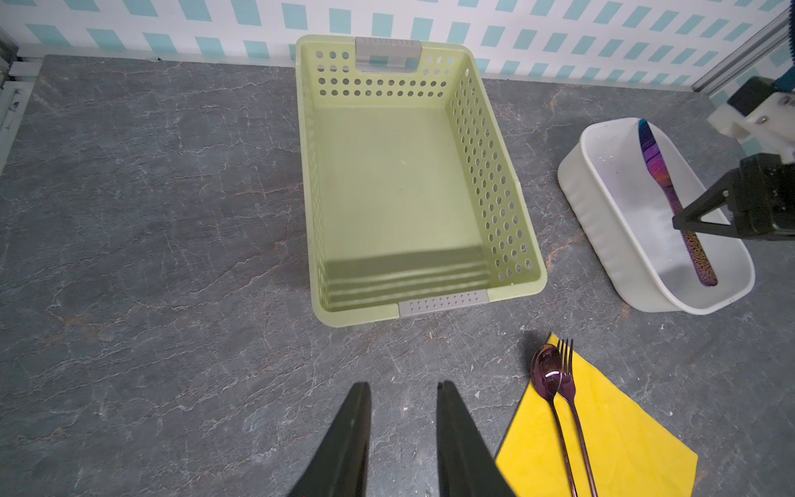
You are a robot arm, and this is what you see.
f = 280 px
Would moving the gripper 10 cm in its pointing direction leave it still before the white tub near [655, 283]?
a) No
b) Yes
b
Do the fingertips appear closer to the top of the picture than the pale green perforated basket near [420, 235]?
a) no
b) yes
a
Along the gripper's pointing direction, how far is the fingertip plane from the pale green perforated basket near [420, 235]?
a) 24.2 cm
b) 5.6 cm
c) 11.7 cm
a
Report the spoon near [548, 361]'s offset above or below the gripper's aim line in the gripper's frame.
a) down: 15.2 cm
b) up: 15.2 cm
a
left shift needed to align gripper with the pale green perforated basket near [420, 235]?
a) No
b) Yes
a
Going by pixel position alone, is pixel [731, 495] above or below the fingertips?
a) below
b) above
a
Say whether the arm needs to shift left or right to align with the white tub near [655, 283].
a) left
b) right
b
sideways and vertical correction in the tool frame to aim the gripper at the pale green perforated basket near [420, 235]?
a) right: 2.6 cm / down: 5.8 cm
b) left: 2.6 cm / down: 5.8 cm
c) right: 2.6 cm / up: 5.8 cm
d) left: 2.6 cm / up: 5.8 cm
a
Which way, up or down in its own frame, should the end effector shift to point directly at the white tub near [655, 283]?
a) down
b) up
a
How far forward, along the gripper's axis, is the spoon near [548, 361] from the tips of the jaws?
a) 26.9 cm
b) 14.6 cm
b
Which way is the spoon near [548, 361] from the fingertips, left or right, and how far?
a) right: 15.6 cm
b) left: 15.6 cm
a
